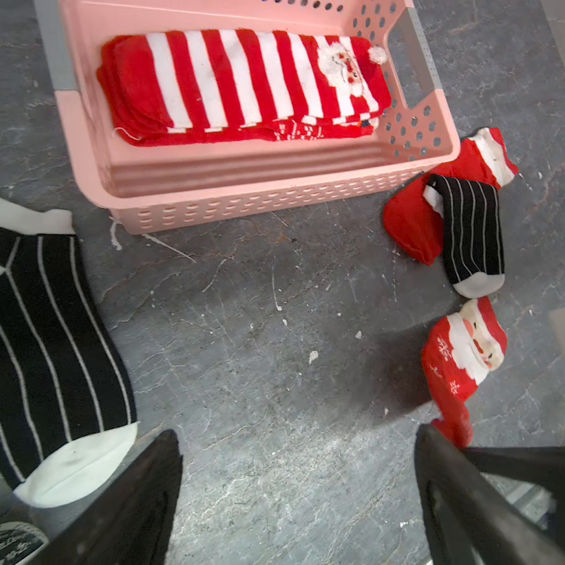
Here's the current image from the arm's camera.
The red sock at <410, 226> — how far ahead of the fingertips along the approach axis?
10.4 inches along the approach axis.

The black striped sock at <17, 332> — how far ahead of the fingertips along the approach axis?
4.1 inches along the approach axis.

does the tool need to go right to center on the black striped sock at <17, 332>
no

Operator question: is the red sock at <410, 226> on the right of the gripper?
yes

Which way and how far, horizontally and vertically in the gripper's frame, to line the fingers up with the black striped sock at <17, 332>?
It's 7.1 inches to the left and 1.5 inches down in the gripper's frame.

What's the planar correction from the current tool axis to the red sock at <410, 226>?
The alignment correction needed for the red sock at <410, 226> in the tool frame is 4.8 inches to the right and 1.1 inches down.

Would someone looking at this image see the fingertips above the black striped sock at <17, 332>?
No.

